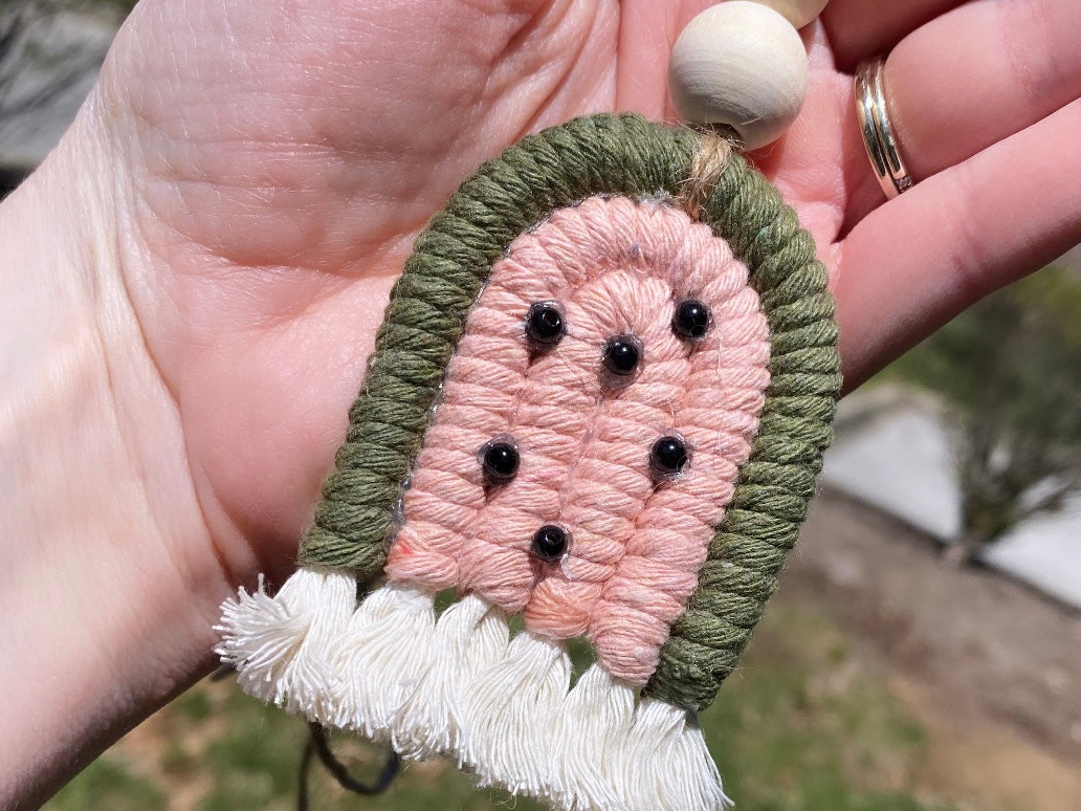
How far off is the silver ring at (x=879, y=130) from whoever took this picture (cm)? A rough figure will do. Approx. 19 cm.
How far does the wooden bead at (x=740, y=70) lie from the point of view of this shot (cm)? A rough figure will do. Approx. 17 cm.
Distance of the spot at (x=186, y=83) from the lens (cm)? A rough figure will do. Approx. 18 cm.
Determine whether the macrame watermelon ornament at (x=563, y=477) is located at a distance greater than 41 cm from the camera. No.
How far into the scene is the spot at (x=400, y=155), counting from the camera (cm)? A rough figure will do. Approx. 18 cm.
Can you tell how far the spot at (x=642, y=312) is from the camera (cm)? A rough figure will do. Approx. 17 cm.
